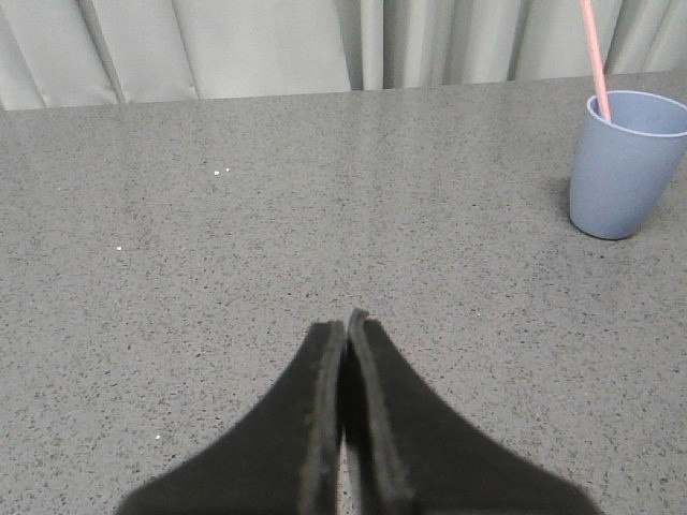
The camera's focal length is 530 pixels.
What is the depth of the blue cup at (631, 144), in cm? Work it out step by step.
Actual size ≈ 12.1 cm
Edge pixels: (608, 238), (645, 93)
Apparent size = √((645 − 608)² + (238 − 93)²) = 150 px
Depth = focal length × actual size ÷ apparent size = 530 × 12.1 ÷ 150 = 42.8 cm
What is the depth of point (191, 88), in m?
0.667
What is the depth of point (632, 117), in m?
0.442
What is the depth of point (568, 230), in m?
0.459
